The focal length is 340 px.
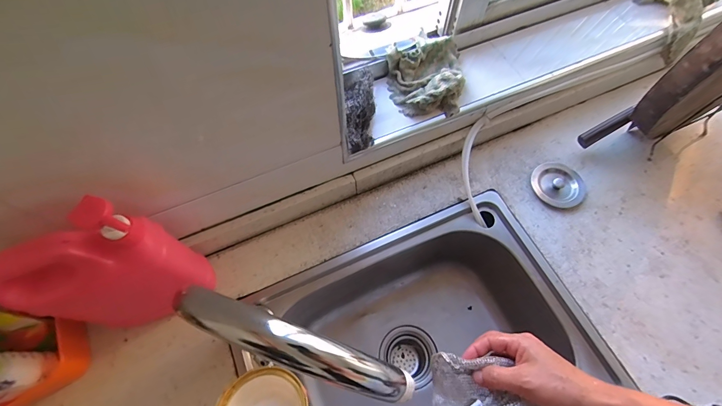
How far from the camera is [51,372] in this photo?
43.2 centimetres

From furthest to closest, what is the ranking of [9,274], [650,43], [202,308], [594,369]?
[650,43], [594,369], [9,274], [202,308]

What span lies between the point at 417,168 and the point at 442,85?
151 mm

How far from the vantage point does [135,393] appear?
0.468m

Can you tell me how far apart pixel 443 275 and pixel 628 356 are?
1.027 feet

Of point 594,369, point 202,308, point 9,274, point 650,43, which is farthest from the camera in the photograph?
point 650,43

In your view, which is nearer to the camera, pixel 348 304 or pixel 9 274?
pixel 9 274

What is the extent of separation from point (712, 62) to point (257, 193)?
581 millimetres

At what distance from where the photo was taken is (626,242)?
0.555 m

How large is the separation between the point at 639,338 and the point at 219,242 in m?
0.641

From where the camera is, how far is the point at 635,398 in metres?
0.294

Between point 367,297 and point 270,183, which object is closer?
point 270,183

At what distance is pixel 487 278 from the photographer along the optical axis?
671mm

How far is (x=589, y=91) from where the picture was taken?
0.657m

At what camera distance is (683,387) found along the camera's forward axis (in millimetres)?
456

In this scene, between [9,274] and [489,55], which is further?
[489,55]

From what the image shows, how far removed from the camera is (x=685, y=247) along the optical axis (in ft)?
1.789

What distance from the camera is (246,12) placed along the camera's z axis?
0.309m

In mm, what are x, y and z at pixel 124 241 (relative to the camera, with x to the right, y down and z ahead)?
(-240, 39, 341)

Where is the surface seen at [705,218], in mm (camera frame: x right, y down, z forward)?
(574, 26, 561)

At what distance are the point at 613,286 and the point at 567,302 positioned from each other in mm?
78

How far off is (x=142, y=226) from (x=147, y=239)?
1.5 centimetres

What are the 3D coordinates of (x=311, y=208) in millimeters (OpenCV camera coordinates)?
(-84, 10, 565)
